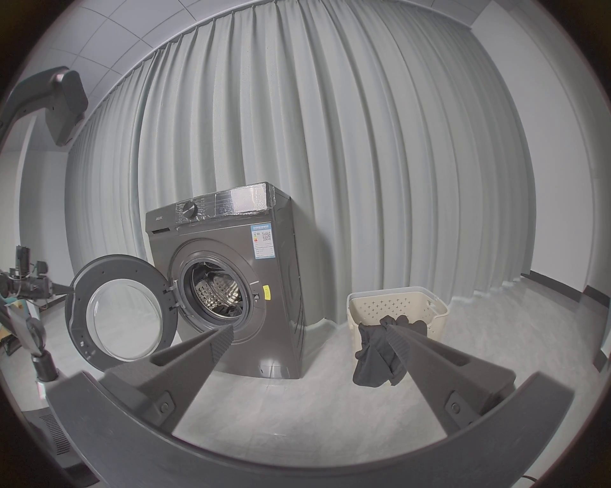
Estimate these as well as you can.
Which is closer to the camera if you compare the point at x=220, y=199 and the point at x=394, y=270? Return JSON.
=> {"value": "point at x=220, y=199"}
Which is closer to the camera if you compare the point at x=382, y=374 and the point at x=363, y=107? Return JSON.
=> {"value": "point at x=382, y=374"}
Distance of the point at x=322, y=244 from camera < 200 centimetres? Return JSON.
=> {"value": true}
Would the point at x=275, y=167 be more than 70 centimetres from the camera in this shot? Return JSON.
=> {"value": true}
how far is the point at x=436, y=281 from the point at x=275, y=167 in real life
Give it in centimeters. Return JSON.
=> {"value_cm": 130.8}
Please compute the straight-line distance between the point at x=394, y=270 and the point at x=382, y=374. Give it in centimeters. Return JSON.
=> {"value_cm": 63.4}
What's the distance between the point at x=363, y=107 and the point at x=220, y=199? Give it in centimeters. Return JSON.
=> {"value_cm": 90.9}
distance camera the point at x=436, y=281
Give it in centimeters. Return JSON.
=> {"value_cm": 94.9}
